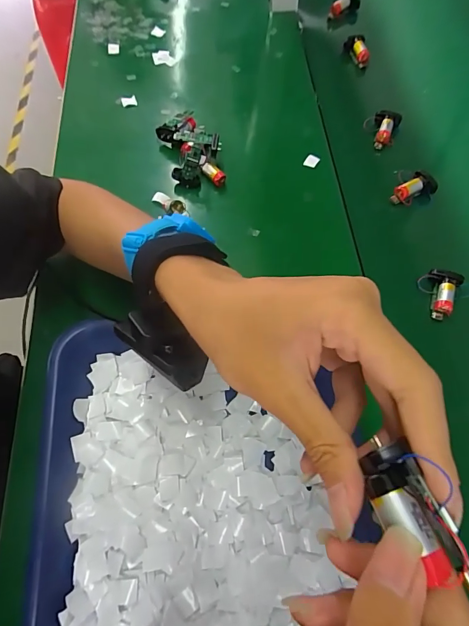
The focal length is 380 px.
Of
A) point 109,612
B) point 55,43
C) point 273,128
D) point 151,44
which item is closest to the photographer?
point 109,612

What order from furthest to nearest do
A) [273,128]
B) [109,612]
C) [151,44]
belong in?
[151,44] > [273,128] > [109,612]

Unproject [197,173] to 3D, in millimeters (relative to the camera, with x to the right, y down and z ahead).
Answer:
(-43, -165, 447)

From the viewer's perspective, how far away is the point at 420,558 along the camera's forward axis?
4.65 inches

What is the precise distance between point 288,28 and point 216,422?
1.964 ft

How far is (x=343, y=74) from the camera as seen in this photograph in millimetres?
798

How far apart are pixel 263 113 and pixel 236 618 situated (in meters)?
0.552

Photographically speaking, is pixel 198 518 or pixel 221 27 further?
pixel 221 27

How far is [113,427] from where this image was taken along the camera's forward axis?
0.320 meters

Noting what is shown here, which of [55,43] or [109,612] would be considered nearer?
[109,612]

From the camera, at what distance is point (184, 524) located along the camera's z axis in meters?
0.290

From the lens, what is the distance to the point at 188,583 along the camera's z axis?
10.73 inches

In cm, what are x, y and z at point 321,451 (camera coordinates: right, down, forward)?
(3.4, 5.5, 14.7)

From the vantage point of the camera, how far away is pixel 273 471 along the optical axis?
312 mm

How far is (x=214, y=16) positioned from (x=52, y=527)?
709 millimetres

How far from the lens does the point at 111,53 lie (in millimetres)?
557

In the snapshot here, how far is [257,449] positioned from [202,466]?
4.8 centimetres

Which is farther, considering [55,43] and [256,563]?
[55,43]

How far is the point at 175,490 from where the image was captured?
0.988 ft

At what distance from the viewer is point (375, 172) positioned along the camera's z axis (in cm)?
92.6

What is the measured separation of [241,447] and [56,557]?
0.507 ft

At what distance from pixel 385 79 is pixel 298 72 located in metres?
0.388

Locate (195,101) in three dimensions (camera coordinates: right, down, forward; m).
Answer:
(-0.053, -0.291, 0.521)
